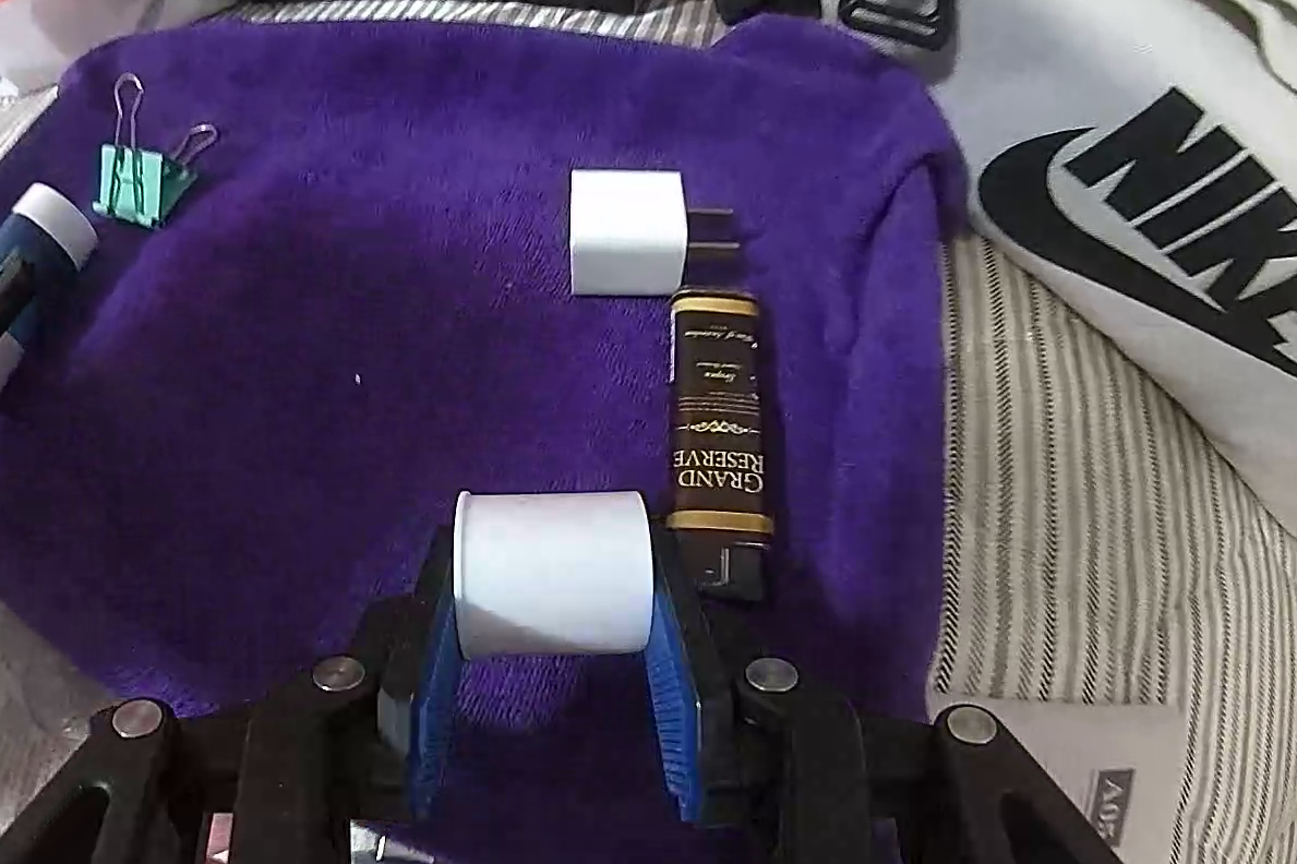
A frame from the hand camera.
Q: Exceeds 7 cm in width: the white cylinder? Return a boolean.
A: false
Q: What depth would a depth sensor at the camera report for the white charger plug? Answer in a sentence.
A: It's 15.7 cm away.
